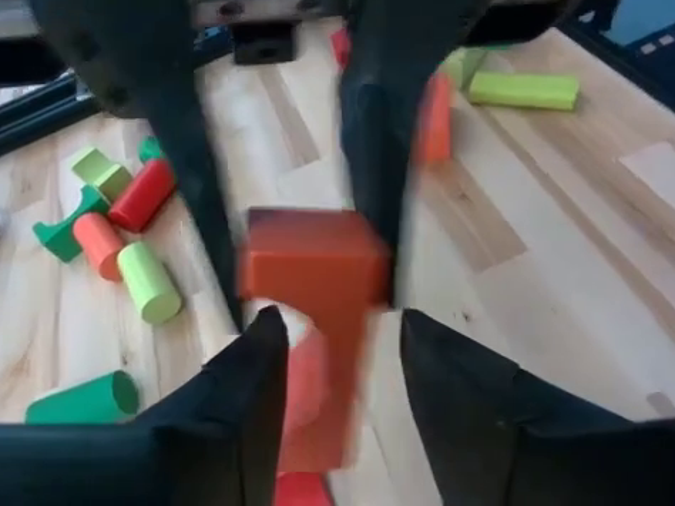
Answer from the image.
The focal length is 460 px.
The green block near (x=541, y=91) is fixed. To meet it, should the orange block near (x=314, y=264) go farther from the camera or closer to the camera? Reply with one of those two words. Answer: farther
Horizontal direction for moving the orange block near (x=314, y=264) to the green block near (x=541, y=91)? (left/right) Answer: right
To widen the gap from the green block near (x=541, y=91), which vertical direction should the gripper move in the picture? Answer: down
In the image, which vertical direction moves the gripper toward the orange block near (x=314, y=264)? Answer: up
